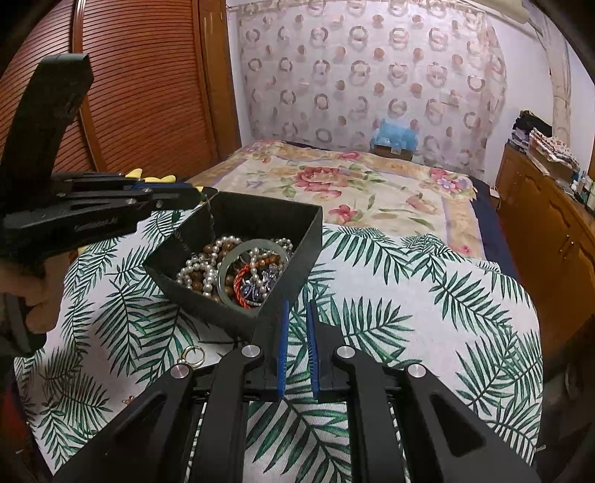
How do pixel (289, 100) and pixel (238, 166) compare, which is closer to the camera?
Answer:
pixel (238, 166)
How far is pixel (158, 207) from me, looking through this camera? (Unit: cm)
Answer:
13.6
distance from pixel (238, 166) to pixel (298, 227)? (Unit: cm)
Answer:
101.0
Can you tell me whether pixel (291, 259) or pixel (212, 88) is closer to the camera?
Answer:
pixel (291, 259)
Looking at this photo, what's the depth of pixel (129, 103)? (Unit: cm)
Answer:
63.4
